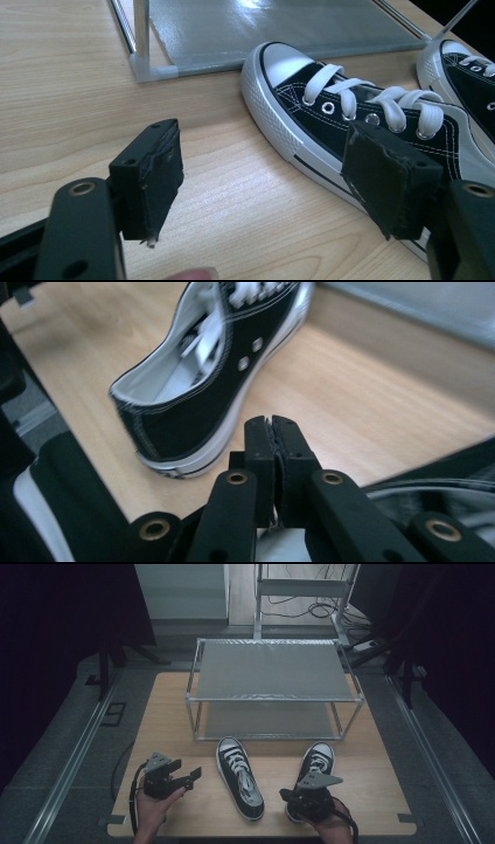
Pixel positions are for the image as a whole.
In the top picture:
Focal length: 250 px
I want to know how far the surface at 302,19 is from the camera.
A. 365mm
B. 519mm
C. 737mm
A
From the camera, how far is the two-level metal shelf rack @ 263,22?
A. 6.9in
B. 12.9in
B
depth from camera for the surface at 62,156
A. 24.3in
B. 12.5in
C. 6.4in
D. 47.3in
C
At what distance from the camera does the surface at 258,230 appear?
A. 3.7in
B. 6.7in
B
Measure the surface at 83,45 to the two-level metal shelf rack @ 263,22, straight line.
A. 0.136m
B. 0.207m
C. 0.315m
B
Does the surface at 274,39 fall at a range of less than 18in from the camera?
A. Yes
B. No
A
